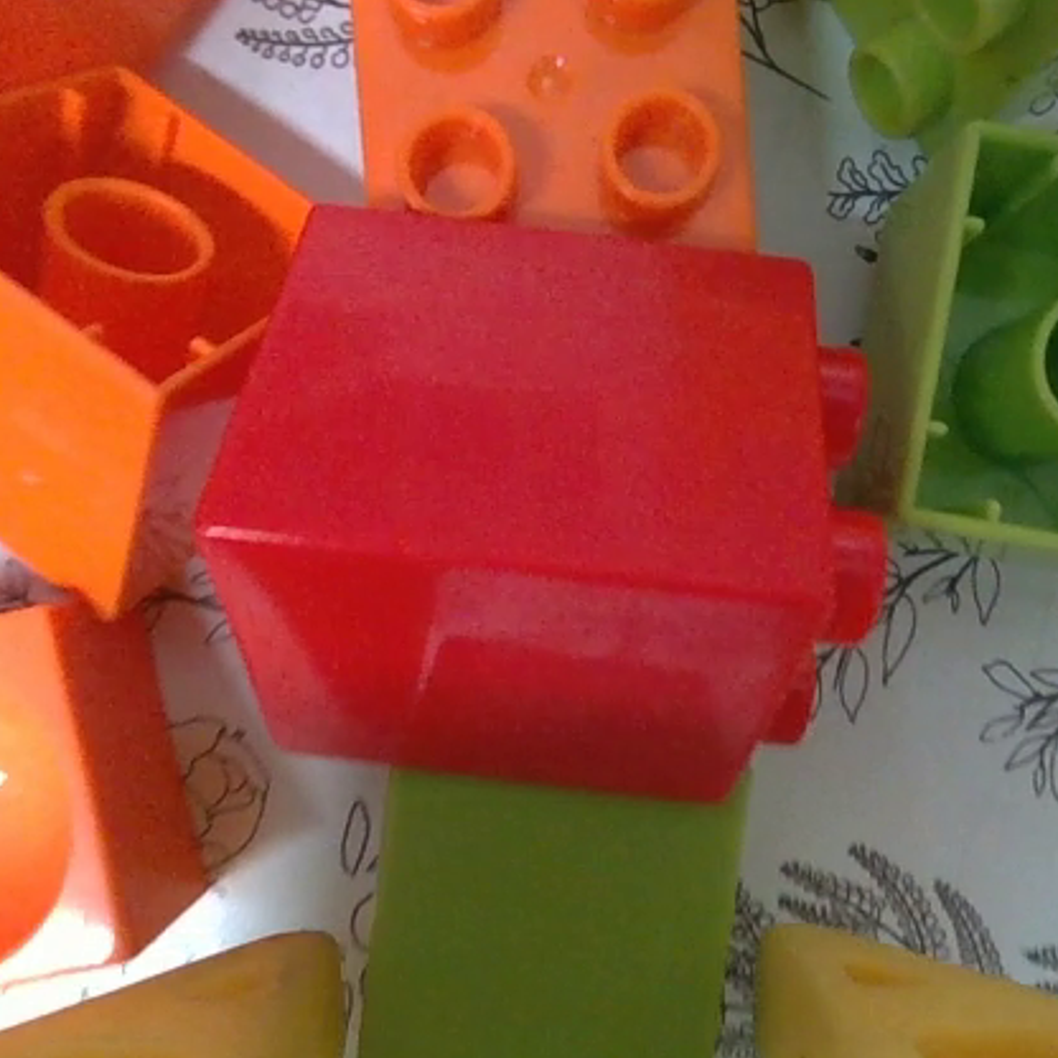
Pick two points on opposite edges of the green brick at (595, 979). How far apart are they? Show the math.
Actual size ≈ 3.1 cm
Edges: (371, 952), (719, 995)
Size in the image = √((719 − 371)² + (995 − 952)²) = 351 px
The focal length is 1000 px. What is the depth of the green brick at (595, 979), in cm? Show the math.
Depth = focal length × actual size / size in the image = 1000 × 3.1 / 351 = 8.8 cm
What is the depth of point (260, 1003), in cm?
7.6
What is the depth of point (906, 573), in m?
0.100
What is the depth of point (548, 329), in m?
0.067
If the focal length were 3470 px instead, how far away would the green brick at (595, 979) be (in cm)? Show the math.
Depth = focal length × actual size / size in the image = 3470 × 3.1 / 351 = 30.6 cm
